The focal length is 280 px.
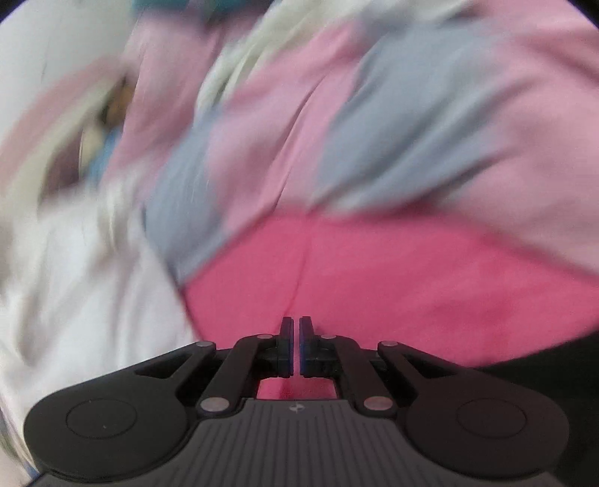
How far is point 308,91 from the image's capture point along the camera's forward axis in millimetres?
224

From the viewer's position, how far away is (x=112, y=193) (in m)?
0.277

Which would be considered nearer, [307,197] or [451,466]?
[451,466]

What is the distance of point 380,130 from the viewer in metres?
0.163

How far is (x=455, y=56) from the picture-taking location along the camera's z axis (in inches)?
4.55

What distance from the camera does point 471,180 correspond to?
5.13 inches

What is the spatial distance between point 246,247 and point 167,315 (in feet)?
0.327

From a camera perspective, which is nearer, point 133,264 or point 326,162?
point 326,162

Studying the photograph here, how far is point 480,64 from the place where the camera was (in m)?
0.104

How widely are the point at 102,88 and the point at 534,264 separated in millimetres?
1323

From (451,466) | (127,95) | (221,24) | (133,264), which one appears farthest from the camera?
(127,95)

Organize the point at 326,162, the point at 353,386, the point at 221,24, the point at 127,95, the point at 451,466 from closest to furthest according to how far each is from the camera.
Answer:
the point at 451,466 → the point at 353,386 → the point at 326,162 → the point at 221,24 → the point at 127,95

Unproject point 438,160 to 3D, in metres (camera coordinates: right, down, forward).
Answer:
(0.080, -0.056, 0.139)

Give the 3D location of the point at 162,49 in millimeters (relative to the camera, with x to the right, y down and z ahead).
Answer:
(-233, -358, 339)

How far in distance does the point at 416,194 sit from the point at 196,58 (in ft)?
1.457

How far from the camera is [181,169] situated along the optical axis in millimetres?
275

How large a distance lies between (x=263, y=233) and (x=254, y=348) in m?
0.183

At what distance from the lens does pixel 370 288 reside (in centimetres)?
17.1

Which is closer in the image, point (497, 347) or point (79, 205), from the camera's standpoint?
point (497, 347)

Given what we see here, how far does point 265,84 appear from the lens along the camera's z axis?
258 mm

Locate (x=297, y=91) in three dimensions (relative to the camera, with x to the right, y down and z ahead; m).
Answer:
(-0.001, -0.156, 0.231)

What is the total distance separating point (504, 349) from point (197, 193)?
27.9 centimetres

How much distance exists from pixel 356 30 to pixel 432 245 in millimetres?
208
